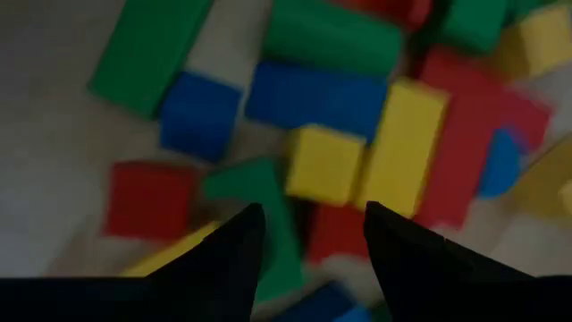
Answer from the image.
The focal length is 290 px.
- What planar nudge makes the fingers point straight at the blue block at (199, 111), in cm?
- Left 5.4 centimetres; up 3.1 centimetres
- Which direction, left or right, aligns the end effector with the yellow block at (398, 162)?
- Right
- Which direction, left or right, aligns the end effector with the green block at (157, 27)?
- Left
